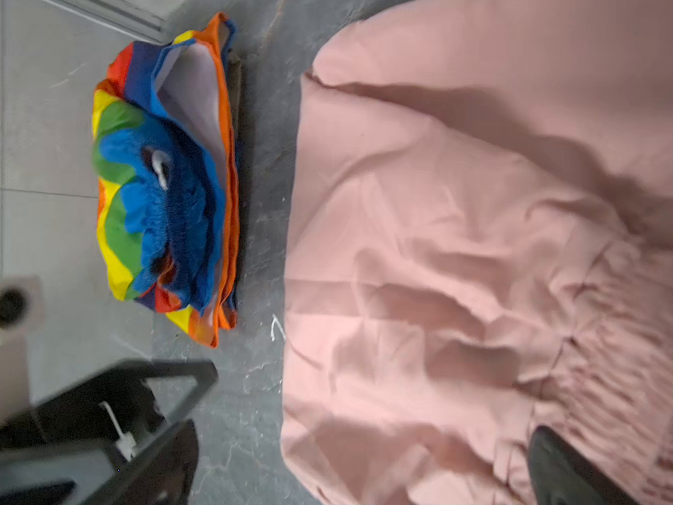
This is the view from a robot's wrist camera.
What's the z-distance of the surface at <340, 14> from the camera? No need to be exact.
11 inches
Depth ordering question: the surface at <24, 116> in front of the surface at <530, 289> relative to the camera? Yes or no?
No
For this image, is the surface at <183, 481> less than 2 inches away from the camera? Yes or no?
No
